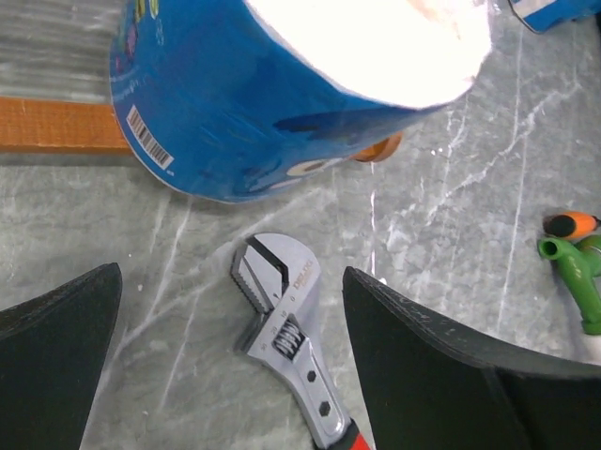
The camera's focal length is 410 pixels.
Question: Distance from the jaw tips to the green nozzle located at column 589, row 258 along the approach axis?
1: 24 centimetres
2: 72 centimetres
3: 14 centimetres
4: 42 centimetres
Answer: 3

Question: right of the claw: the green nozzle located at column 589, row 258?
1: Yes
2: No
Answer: 1

